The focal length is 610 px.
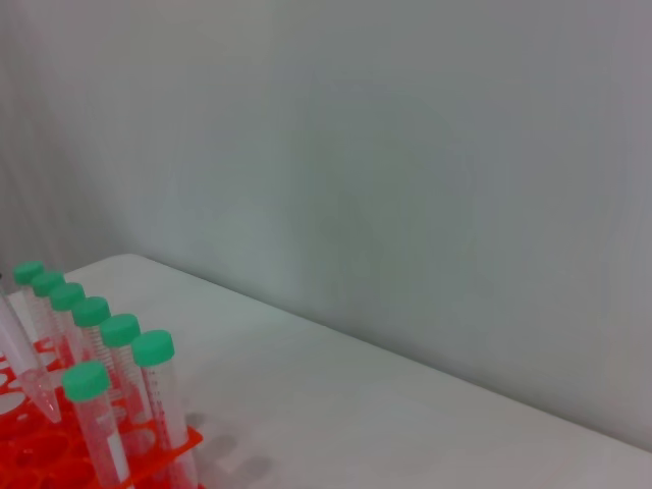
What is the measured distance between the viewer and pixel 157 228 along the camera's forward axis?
74.7 centimetres

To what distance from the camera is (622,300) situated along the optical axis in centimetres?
39.0

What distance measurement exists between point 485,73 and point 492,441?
9.65 inches

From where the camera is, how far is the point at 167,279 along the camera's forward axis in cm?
71.9

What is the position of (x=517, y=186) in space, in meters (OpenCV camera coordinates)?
(0.121, -0.039, 0.409)

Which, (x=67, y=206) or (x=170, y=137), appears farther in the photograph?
(x=67, y=206)

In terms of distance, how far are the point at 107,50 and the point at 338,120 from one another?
331 millimetres

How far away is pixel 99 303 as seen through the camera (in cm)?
37.7

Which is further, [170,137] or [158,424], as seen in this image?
[170,137]

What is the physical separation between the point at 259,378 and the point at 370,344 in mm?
102

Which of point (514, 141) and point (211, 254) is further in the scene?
point (211, 254)

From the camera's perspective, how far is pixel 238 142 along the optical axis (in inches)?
22.90

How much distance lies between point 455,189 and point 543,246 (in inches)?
2.82

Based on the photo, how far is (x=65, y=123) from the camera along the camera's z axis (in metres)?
0.807

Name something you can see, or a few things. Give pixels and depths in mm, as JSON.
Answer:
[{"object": "rack", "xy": [31, 448], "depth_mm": 370}]

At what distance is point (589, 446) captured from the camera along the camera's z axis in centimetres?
41.1

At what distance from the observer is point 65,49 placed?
0.738 m

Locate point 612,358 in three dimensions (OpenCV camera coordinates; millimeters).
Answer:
(184, 74, 409)
